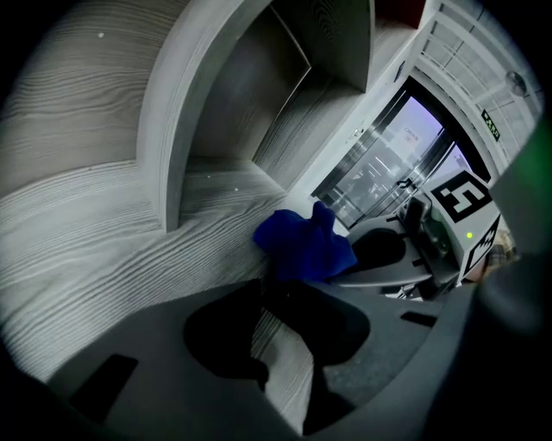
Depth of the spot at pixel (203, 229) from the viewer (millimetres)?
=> Estimated at 120 millimetres.
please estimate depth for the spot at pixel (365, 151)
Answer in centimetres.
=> The depth is 146.2 centimetres.
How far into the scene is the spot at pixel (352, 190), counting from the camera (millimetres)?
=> 1801 millimetres from the camera.
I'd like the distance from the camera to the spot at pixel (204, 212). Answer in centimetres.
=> Roughly 13.5 centimetres.
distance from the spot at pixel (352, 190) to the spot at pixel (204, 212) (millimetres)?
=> Around 2143 millimetres.
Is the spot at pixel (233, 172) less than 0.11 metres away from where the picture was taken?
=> No.
